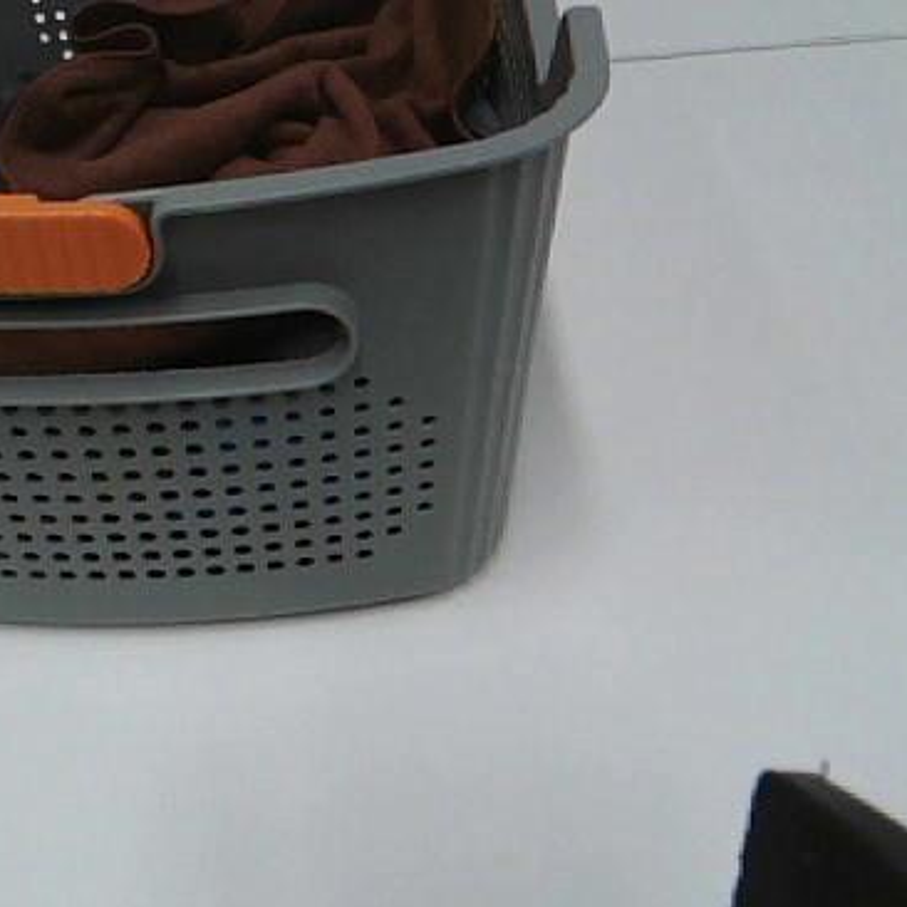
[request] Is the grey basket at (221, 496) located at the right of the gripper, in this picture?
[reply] No
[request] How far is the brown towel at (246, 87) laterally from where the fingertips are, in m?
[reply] 0.012 meters to the left
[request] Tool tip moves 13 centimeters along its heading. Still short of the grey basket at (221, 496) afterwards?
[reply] Yes
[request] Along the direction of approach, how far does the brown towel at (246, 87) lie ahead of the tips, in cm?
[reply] 42.3 centimeters
